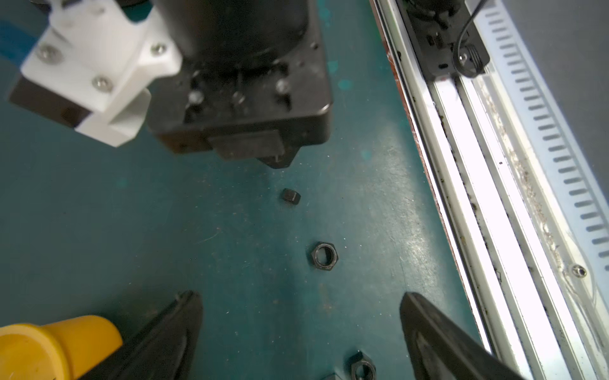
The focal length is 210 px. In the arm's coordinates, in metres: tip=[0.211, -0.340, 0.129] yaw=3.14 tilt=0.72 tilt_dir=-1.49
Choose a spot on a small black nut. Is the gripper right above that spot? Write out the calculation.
Small black nut: pixel (324, 248)
Spot straight below the gripper: (310, 270)
Offset right in the picture ~ 0.015 m
Offset up in the picture ~ 0.019 m
Picture right, in the arm's axes = (cos(yaw), sin(yaw)) = (cos(3.14), sin(3.14)) = (-1.000, 0.002)
Picture up, in the arm's axes = (-sin(yaw), cos(yaw)) = (-0.002, -1.000)
Move = offset right * picture right + offset up * picture up = 0.015 * (-1.000, 0.002) + 0.019 * (-0.002, -1.000) = (-0.015, -0.019) m
New position = tip + move = (0.211, -0.340) + (-0.015, -0.019) = (0.196, -0.359) m
Distance to move = sqrt((-0.015)**2 + (-0.019)**2) = 0.024 m
Lined up (within 0.02 m)? 0.024 >= 0.02, so no
